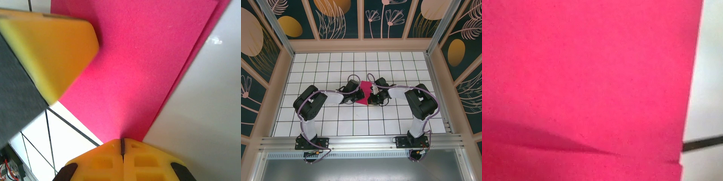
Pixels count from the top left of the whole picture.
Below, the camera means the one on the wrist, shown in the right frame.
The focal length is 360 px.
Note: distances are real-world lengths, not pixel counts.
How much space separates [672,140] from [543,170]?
5.5 centimetres

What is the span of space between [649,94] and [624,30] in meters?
0.022

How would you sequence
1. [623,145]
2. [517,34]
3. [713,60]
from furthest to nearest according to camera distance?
[713,60]
[623,145]
[517,34]

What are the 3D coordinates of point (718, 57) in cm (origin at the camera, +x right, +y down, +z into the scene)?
(4.5, -1.3, 14.9)

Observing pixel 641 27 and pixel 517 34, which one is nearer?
pixel 517 34

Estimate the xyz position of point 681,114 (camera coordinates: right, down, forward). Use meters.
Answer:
(0.028, 0.009, 0.131)

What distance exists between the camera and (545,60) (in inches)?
3.59

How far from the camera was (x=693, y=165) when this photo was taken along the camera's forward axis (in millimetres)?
136

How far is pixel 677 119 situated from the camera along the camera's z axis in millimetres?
130

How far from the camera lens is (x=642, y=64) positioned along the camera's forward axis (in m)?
0.117

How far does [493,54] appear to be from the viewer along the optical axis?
81 mm

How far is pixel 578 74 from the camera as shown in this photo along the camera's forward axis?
0.099m

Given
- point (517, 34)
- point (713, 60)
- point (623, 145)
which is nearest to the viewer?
point (517, 34)

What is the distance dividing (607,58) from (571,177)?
0.119ft

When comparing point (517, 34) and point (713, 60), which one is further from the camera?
point (713, 60)

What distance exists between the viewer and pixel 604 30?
0.348 ft

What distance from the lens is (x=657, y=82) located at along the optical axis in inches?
4.82

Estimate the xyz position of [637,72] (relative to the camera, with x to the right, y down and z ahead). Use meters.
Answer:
(0.011, -0.005, 0.116)

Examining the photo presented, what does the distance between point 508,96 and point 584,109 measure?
24 mm

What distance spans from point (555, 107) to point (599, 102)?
1.6 centimetres

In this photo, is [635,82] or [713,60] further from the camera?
[713,60]

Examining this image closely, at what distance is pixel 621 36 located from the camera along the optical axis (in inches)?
4.37
